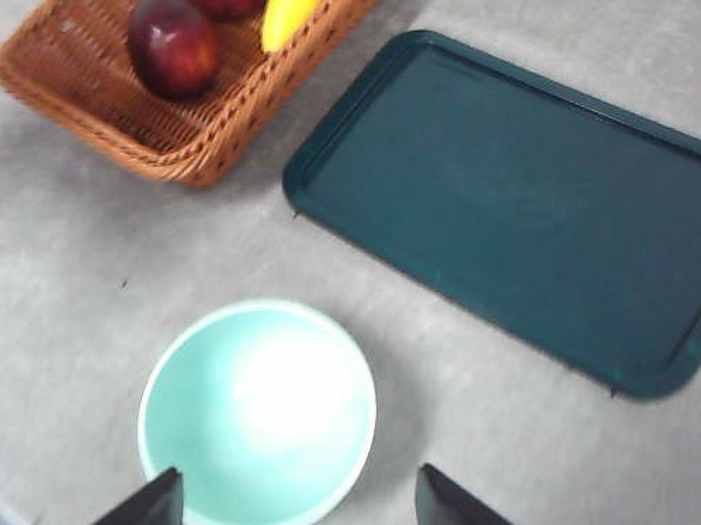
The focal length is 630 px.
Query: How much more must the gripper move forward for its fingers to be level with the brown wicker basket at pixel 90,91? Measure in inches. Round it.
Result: ~16in.
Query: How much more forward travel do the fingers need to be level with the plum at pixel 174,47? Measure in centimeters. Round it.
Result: ~35cm.
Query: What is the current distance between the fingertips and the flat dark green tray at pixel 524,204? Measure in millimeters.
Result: ~313mm.
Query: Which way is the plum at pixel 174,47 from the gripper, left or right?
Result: Left.
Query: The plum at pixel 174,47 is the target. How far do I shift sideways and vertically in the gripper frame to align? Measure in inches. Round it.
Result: Left: 3in, up: 4in.
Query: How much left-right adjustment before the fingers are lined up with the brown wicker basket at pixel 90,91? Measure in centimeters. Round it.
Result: Left: 15cm.
